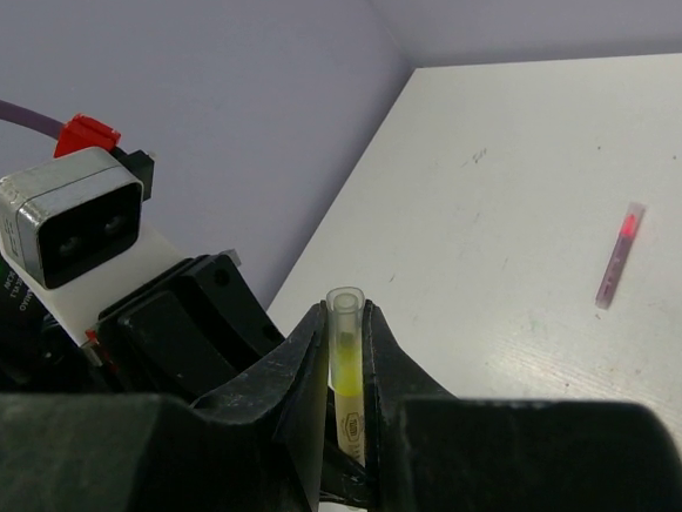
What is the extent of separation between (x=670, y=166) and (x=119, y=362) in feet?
1.772

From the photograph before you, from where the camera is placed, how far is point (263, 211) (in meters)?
0.785

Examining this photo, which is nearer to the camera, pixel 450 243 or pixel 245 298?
pixel 245 298

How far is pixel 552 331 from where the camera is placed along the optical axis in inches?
18.60

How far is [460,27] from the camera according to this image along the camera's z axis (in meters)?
0.722

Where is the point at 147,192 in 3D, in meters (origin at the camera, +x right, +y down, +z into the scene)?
(-0.080, -0.026, 0.195)

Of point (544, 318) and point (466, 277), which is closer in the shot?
point (544, 318)

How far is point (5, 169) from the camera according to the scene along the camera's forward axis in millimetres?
576

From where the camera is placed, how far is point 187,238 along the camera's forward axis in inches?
28.44

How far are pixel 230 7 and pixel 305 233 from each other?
1.227 ft

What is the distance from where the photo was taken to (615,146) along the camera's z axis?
52.3 cm

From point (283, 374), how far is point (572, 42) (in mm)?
695

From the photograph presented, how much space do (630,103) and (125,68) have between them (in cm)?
64.3

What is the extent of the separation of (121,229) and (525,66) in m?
0.670

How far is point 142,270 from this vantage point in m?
0.203

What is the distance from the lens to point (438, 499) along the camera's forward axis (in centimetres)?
3.0

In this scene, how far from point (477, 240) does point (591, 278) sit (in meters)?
0.153

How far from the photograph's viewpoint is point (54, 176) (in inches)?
6.46

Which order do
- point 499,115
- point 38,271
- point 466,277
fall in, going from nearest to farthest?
point 38,271 → point 466,277 → point 499,115

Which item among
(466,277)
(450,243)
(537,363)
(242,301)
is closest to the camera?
(242,301)

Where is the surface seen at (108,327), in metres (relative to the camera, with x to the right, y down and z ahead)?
(-0.088, 0.027, 0.178)

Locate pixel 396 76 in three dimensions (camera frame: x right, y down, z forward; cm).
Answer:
(10.6, -34.2, 87.8)

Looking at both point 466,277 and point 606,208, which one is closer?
point 606,208
